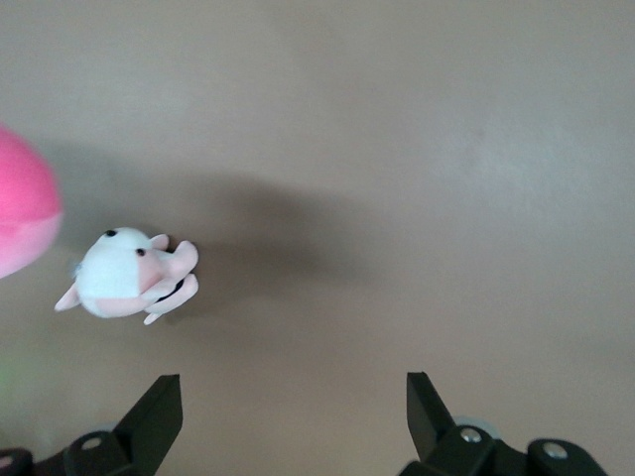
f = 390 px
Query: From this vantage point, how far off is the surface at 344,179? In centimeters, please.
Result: 54.7 cm.
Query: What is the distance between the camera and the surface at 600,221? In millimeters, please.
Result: 491 mm.
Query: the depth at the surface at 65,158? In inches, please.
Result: 24.7 in.
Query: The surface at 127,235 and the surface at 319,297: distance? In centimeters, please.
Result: 27.9 cm.
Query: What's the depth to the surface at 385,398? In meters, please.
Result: 0.587 m.
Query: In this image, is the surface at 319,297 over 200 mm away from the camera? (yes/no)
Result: Yes.
